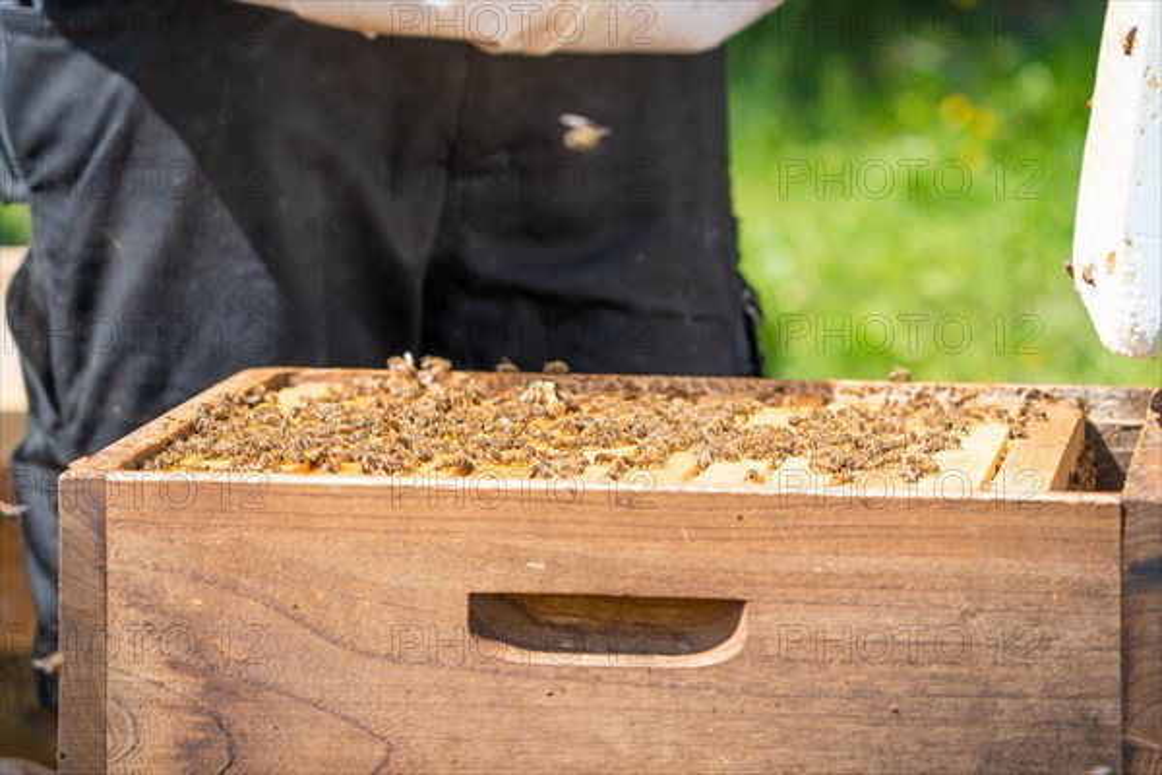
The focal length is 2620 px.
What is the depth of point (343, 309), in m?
1.401
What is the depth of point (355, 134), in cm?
139.0
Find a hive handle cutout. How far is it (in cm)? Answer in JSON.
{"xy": [607, 630], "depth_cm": 104.2}
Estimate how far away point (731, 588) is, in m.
1.020
